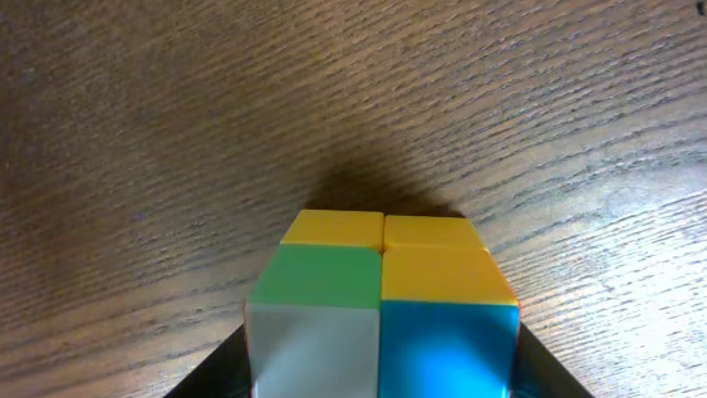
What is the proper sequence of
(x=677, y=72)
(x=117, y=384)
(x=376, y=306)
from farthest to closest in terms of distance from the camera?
1. (x=117, y=384)
2. (x=677, y=72)
3. (x=376, y=306)

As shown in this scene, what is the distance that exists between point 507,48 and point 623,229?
6.2cm

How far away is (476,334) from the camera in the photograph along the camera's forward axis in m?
0.071

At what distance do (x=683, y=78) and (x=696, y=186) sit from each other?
0.030 metres

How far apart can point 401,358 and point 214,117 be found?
0.083 metres

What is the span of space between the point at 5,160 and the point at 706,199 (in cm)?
20.6

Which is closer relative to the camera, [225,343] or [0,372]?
[225,343]

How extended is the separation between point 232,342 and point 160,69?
0.079m

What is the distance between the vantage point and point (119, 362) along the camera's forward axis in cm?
14.5

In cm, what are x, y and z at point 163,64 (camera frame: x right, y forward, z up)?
(-5.3, 11.4, 3.8)

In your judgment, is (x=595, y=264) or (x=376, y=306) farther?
(x=595, y=264)

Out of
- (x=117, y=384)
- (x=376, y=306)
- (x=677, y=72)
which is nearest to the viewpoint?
(x=376, y=306)

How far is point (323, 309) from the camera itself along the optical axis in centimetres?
7.2

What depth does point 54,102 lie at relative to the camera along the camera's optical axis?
120 mm

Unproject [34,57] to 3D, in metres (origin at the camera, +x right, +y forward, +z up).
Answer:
(-0.091, 0.117, 0.041)

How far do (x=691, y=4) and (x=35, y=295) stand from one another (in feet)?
0.697

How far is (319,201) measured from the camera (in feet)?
0.397

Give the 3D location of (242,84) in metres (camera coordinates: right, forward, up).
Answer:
(-0.031, 0.113, 0.032)

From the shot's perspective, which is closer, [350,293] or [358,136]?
[350,293]

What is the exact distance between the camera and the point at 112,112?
0.119 meters

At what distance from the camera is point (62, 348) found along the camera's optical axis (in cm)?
14.6

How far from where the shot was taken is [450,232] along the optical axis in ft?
0.339

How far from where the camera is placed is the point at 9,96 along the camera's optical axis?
4.76 inches
